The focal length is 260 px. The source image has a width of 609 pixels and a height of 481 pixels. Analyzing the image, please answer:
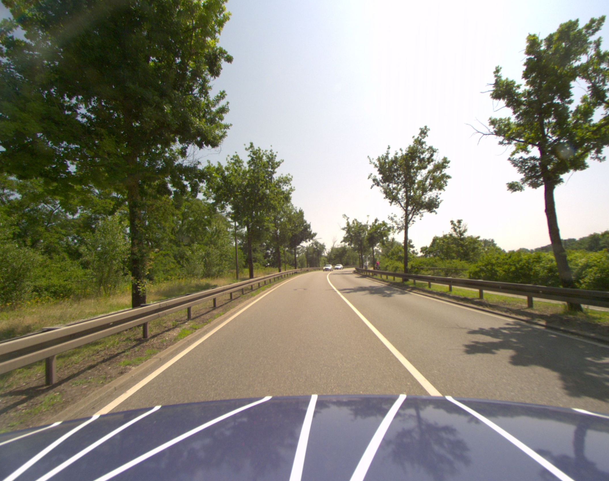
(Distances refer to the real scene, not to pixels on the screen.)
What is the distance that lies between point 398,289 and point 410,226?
5171mm

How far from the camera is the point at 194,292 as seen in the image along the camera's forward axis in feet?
52.7

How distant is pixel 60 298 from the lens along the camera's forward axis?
14035 millimetres

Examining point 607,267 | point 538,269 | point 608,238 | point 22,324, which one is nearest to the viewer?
point 22,324

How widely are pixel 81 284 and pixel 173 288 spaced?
4505 millimetres

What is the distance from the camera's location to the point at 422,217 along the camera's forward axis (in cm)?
1687

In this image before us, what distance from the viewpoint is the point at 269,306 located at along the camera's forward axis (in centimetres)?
1021

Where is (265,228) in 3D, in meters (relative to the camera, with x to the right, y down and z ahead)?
(-2.72, -0.78, 18.68)

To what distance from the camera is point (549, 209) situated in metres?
6.48

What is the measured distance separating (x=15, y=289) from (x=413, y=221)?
811 inches

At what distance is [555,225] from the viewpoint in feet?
20.9

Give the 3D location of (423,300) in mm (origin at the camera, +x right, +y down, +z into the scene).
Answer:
(4984, 2519, 10533)

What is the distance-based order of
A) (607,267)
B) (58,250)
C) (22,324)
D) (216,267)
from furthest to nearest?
(216,267) → (58,250) → (607,267) → (22,324)

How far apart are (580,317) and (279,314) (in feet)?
26.2

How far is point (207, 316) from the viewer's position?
27.3 ft

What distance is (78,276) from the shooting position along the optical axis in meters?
16.8

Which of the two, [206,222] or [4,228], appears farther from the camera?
[206,222]

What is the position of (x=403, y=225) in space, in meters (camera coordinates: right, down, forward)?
(6.90, -1.01, 17.98)

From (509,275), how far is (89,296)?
24.3 m

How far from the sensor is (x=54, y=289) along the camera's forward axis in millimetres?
13944

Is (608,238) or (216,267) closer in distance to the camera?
(608,238)

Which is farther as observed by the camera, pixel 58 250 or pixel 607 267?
pixel 58 250

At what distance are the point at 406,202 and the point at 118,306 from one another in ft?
56.0
